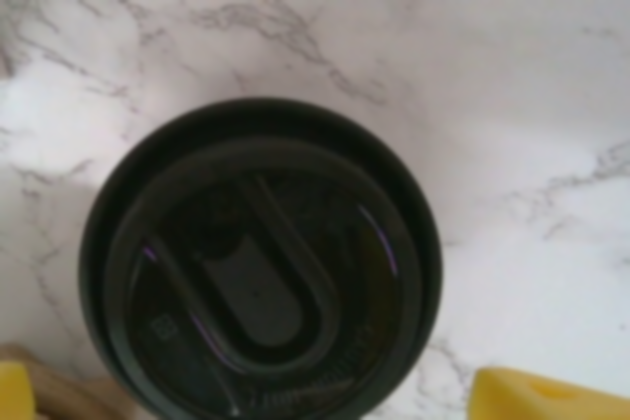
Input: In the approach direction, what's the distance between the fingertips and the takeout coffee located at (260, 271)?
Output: 0.020 m
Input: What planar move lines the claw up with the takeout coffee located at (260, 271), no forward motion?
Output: 0.002 m right; 0.014 m up
